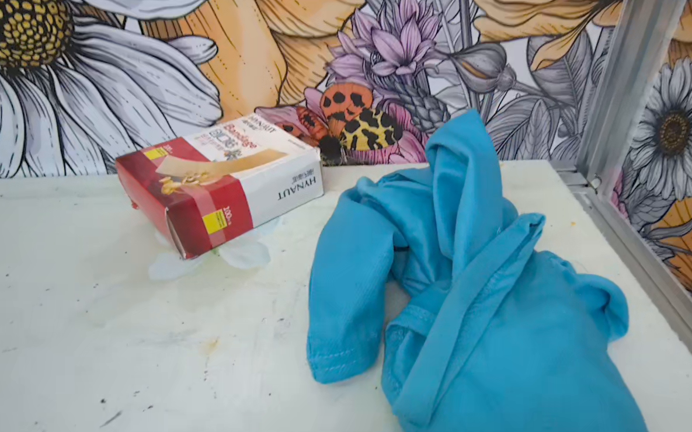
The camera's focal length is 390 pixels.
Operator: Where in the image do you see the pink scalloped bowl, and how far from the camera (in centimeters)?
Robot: No pink scalloped bowl in view, so I can't say.
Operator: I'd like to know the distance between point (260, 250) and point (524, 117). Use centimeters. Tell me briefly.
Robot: I'd say 31.8 centimeters.
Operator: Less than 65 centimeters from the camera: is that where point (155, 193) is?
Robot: Yes
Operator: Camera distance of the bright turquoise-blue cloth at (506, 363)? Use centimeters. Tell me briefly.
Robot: 16.6 centimeters from the camera.
